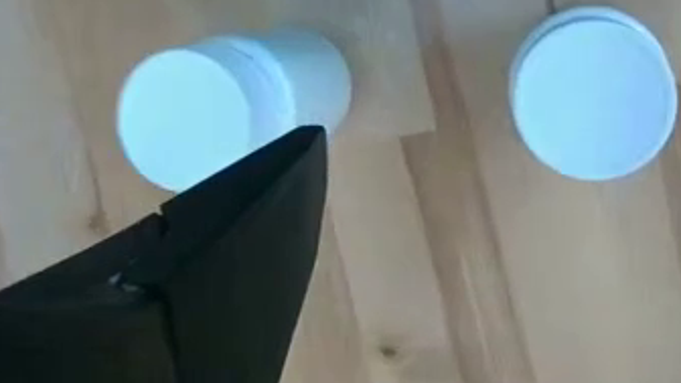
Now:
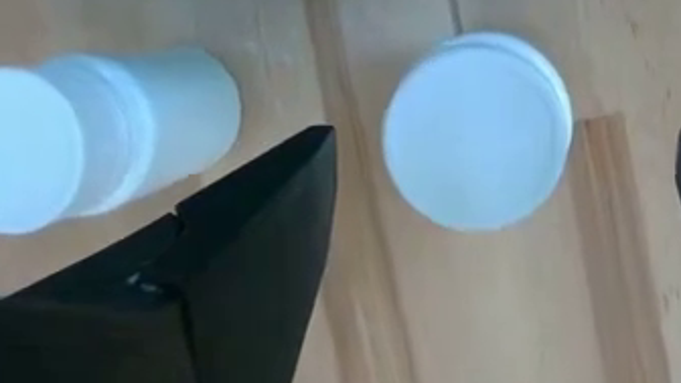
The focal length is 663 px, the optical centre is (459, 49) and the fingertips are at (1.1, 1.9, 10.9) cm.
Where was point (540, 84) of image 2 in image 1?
[652, 51]
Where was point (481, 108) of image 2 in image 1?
[602, 72]
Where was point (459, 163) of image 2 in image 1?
[582, 121]
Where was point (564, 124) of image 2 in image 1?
[671, 88]
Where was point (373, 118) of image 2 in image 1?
[487, 86]
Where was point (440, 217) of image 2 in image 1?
[564, 170]
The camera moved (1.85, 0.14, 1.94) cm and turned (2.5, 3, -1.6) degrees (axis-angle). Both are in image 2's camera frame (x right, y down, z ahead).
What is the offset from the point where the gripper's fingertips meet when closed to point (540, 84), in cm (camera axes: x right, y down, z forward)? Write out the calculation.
Same point in image 1: (652, 51)
Lens distortion: small
With the camera's turn undone = (652, 51) rotated by (-2.5, -3, 1.6) degrees = (615, 85)
Parallax in x = 615 - 540 = 75 px
Pixels from centre = 615 - 459 = 156 px
Depth = (focal length * move right - pixels from centre * move ahead) / parallax = (663 * 1.85 - 156 * 1.94) / 75 = (1226.55 - 302.64) / 75 = 923.91 / 75 = 12.3 cm
Right of the camera = (x - centre x) * depth / focal length = (540 - 459) * 12.3 / 663 = 1.5 cm
Down from the camera = (y - centre y) * depth / focal length = (84 - 49) * 12.3 / 663 = 0.6 cm
From the fingertips = (right, down, depth) - fingertips = (1.5, 0.6, 12.3) - (1.1, 1.9, 10.9) = (0.4, -1.3, 1.4) cm
Between the fingers? no
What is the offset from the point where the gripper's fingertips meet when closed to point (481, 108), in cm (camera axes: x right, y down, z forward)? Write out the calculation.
Same point in image 1: (602, 72)
Lens distortion: small
With the camera's turn undone = (602, 72) rotated by (-2.5, -3, 1.6) degrees = (565, 104)
Parallax in x = 565 - 481 = 84 px
Pixels from centre = 565 - 459 = 106 px
Depth = (focal length * move right - pixels from centre * move ahead) / parallax = (663 * 1.85 - 106 * 1.94) / 84 = (1226.55 - 205.64) / 84 = 1020.91 / 84 = 12.2 cm
Right of the camera = (x - centre x) * depth / focal length = (481 - 459) * 12.2 / 663 = 0.4 cm
Down from the camera = (y - centre y) * depth / focal length = (108 - 49) * 12.2 / 663 = 1.1 cm
From the fingertips = (right, down, depth) - fingertips = (0.4, 1.1, 12.2) - (1.1, 1.9, 10.9) = (-0.7, -0.8, 1.3) cm
Between the fingers? maybe
